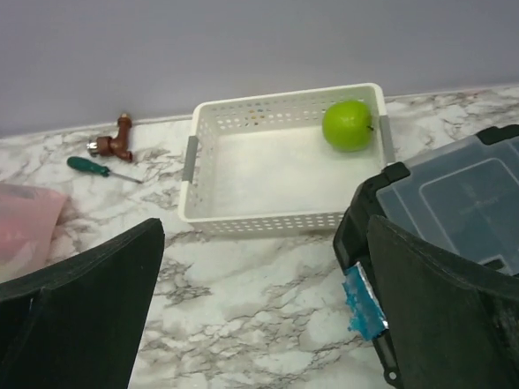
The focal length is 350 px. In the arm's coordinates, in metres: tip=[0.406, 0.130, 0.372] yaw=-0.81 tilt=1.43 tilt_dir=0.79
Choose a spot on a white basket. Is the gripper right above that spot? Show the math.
White basket: pixel (263, 175)
Spot straight below the gripper: (325, 336)
Gap right in the picture: about -0.083 m
Gap up in the picture: about 0.248 m
Picture right, in the arm's axes = (cos(yaw), sin(yaw)) = (cos(-0.81), sin(-0.81)) = (0.689, -0.724)
Picture up, in the arm's axes = (-sin(yaw), cos(yaw)) = (0.724, 0.689)
Move = gap right * picture right + gap up * picture up = -0.083 * (0.689, -0.724) + 0.248 * (0.724, 0.689) = (0.122, 0.231) m
New position = tip + move = (0.406, 0.130) + (0.122, 0.231) = (0.528, 0.361) m
Length of the move = sqrt(0.122^2 + 0.231^2) = 0.261 m
Lined up (within 0.02 m)? 0.261 >= 0.02, so no
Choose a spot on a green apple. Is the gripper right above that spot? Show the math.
Green apple: pixel (348, 120)
Spot straight below the gripper: (325, 336)
Gap right in the picture: about 0.061 m
Gap up in the picture: about 0.279 m
Picture right, in the arm's axes = (cos(yaw), sin(yaw)) = (cos(-0.81), sin(-0.81)) = (0.689, -0.724)
Picture up, in the arm's axes = (-sin(yaw), cos(yaw)) = (0.724, 0.689)
Move = gap right * picture right + gap up * picture up = 0.061 * (0.689, -0.724) + 0.279 * (0.724, 0.689) = (0.244, 0.148) m
New position = tip + move = (0.406, 0.130) + (0.244, 0.148) = (0.650, 0.278) m
Length of the move = sqrt(0.244^2 + 0.148^2) = 0.285 m
Lined up (within 0.02 m)? 0.285 >= 0.02, so no
